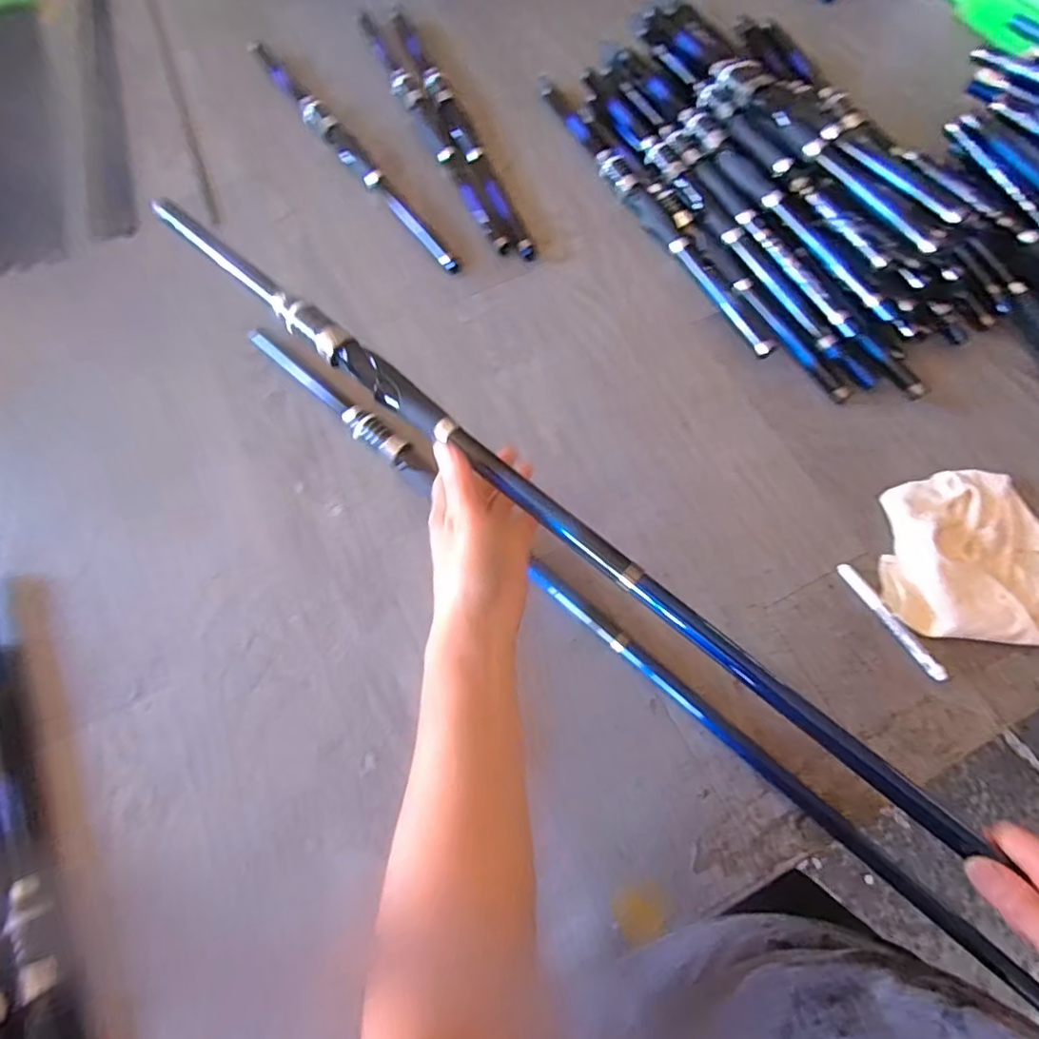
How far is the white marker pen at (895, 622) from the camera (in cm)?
51.4
